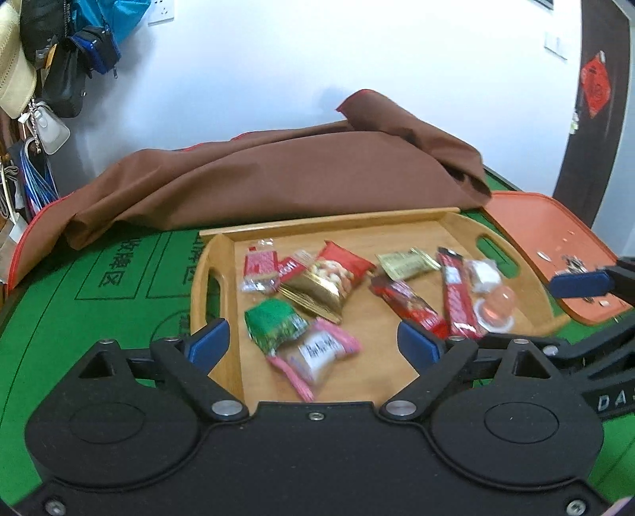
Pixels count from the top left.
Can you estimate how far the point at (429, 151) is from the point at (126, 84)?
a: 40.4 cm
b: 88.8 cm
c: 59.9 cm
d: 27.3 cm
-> b
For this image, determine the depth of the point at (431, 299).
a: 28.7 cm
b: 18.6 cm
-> a
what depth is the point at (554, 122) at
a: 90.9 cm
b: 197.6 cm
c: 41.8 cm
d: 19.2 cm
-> a
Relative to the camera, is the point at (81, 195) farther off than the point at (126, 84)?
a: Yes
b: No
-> b
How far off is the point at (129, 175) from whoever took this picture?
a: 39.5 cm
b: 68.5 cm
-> a
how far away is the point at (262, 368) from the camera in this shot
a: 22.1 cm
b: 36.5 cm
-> a
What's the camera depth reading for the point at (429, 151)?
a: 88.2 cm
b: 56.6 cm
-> b
